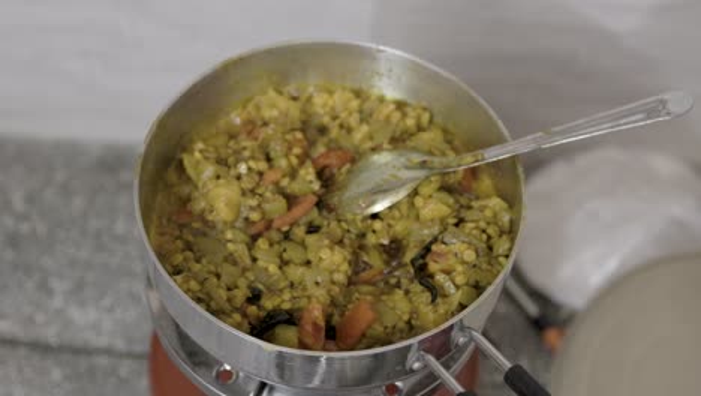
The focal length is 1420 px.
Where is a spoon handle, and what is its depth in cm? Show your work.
Location: (575, 131)
Opposite edges: (423, 164), (692, 101)
Span in pixels = √((692 - 423)² + (164 - 101)²) = 276 px
Real span ≈ 13.0 cm
Distance from the camera = focal length · real span / span in pixels = 1420 · 13.0 / 276 = 66.9 cm
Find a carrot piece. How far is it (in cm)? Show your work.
Location: (354, 324)
Opposite edges: (339, 348), (369, 302)
Span in pixels = √((369 - 339)² + (348 - 302)²) = 55 px
Real span ≈ 2.6 cm
Distance from the camera = focal length · real span / span in pixels = 1420 · 2.6 / 55 = 67.1 cm
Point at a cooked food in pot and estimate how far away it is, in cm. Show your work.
Location: (318, 251)
Opposite edges: (159, 200), (510, 251)
Span in pixels = √((510 - 159)² + (251 - 200)²) = 355 px
Real span ≈ 17.2 cm
Distance from the camera = focal length · real span / span in pixels = 1420 · 17.2 / 355 = 68.8 cm
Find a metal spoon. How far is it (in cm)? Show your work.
Location: (417, 167)
Opposite edges: (330, 194), (692, 101)
Span in pixels = √((692 - 330)² + (194 - 101)²) = 374 px
Real span ≈ 18.3 cm
Distance from the camera = focal length · real span / span in pixels = 1420 · 18.3 / 374 = 69.5 cm
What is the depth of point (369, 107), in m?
0.744
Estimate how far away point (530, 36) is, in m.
0.911
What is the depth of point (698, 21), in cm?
89.8
